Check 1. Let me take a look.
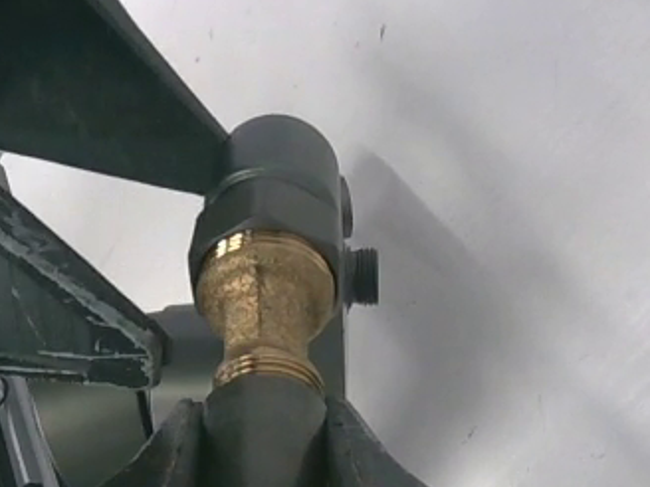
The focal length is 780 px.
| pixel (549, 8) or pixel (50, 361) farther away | pixel (549, 8) |
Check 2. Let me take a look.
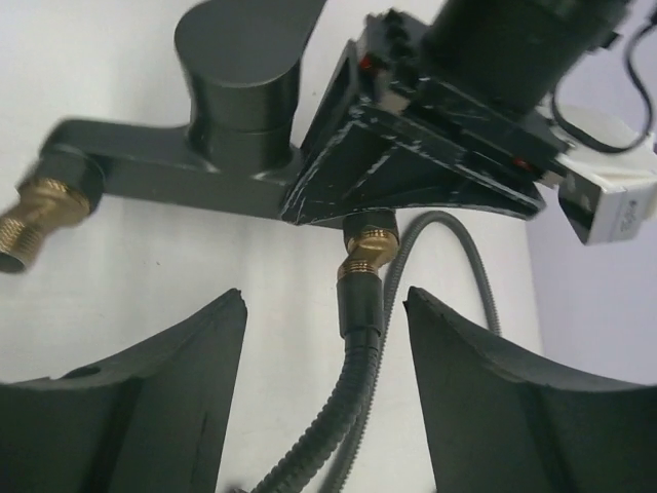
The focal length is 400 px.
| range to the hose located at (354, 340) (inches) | 7 |
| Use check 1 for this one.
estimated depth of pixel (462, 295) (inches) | 11 |
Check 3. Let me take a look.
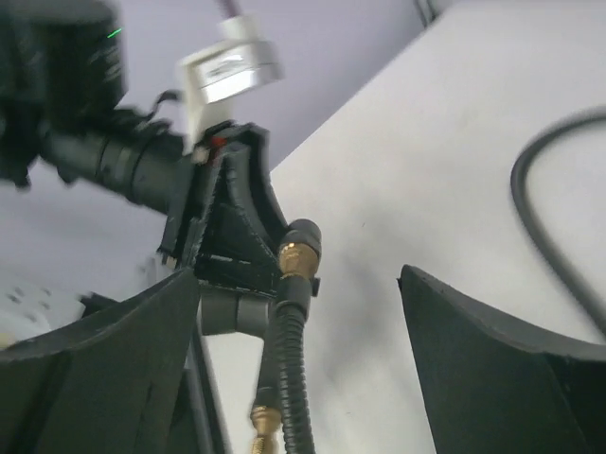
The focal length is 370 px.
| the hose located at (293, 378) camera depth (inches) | 7 |
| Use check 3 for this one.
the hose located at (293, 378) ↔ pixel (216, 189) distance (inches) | 5 |
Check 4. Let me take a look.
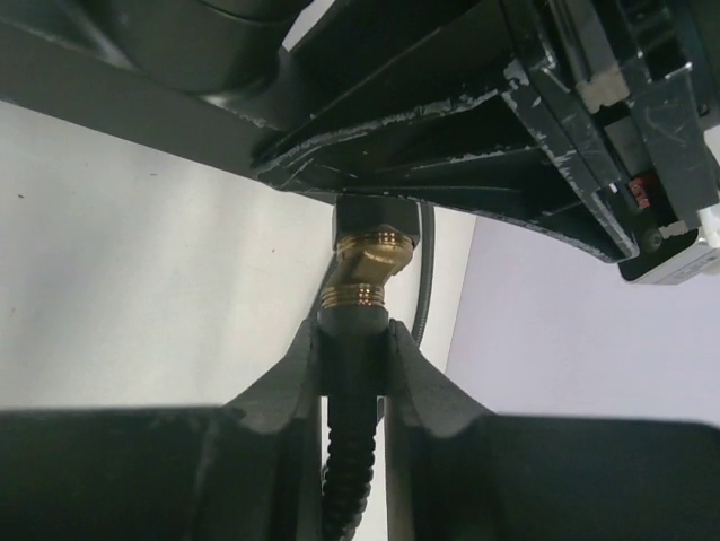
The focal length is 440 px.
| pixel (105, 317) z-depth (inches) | 8 |
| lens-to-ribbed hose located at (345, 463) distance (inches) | 4 |
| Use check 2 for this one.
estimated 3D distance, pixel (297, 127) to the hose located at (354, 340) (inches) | 10 |
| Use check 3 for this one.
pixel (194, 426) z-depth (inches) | 17 |
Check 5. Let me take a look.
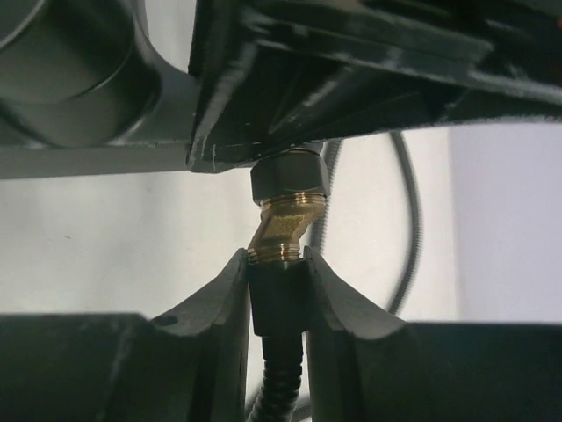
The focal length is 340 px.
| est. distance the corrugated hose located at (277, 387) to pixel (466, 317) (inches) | 24 |
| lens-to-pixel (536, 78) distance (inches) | 3 |
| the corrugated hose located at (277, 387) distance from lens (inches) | 5 |
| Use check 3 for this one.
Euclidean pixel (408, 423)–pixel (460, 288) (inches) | 5 |
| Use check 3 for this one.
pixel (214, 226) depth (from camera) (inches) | 10 |
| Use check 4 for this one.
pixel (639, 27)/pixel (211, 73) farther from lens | pixel (211, 73) |
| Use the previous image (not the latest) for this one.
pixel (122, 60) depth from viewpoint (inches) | 4 |
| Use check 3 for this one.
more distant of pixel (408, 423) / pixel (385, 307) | pixel (385, 307) |
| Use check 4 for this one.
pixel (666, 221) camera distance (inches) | 5 |
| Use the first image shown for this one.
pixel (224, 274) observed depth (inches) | 6 |
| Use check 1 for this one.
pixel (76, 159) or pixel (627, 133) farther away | pixel (627, 133) |
